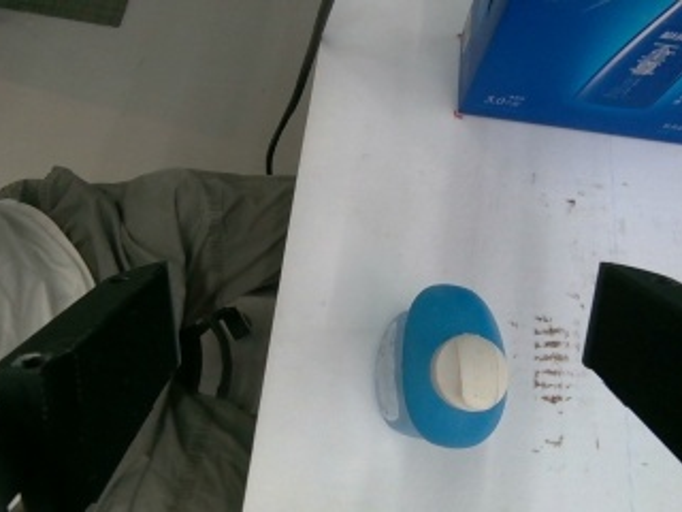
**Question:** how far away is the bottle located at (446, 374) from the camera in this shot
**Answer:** about 20.1cm

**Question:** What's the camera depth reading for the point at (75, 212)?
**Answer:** about 49.9cm

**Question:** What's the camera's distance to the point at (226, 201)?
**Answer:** about 54.8cm

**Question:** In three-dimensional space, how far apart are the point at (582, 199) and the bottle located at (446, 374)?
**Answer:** about 31.5cm

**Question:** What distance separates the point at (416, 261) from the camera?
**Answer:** about 41.5cm

